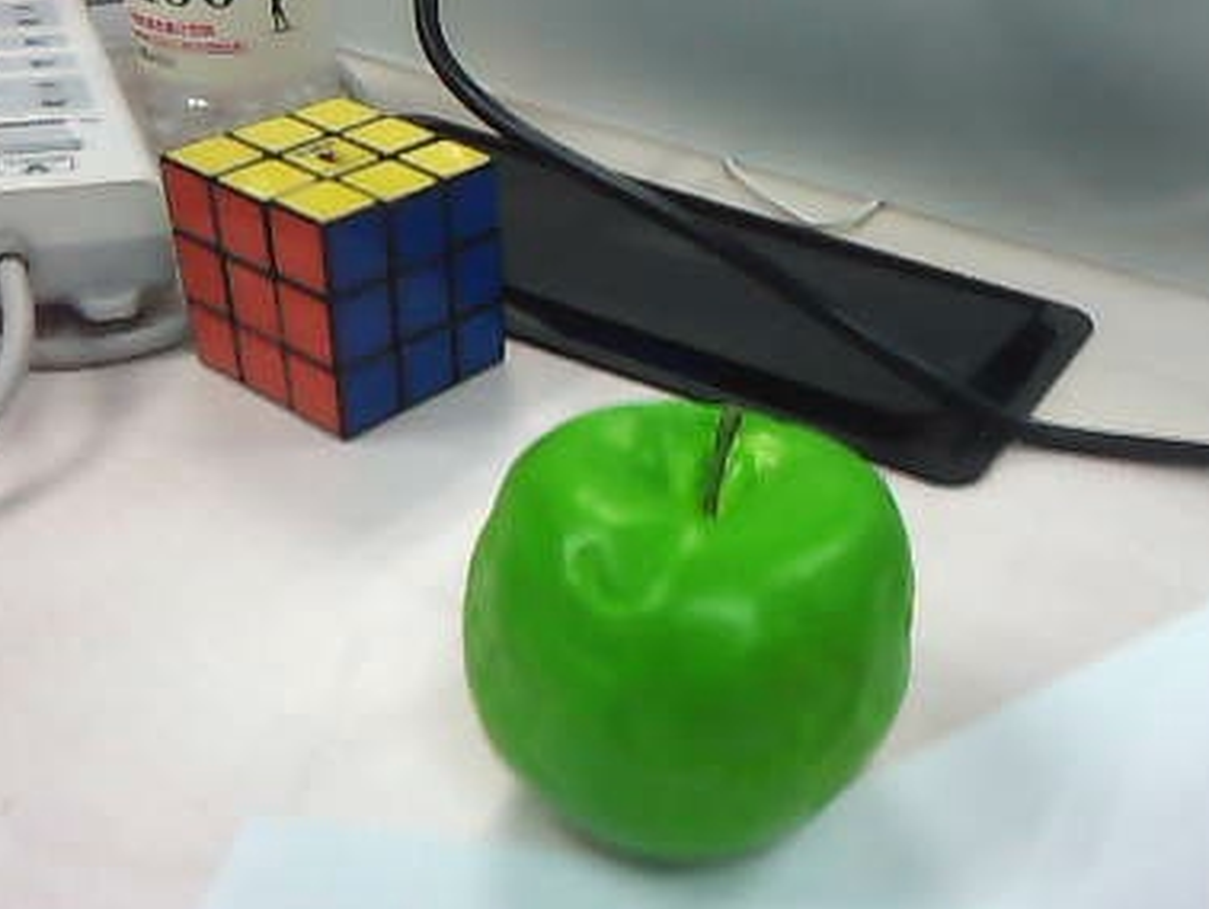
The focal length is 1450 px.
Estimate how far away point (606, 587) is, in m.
0.221
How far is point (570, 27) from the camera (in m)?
0.531
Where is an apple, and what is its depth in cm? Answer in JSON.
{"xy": [692, 577], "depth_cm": 22.1}
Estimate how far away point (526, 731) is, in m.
0.236
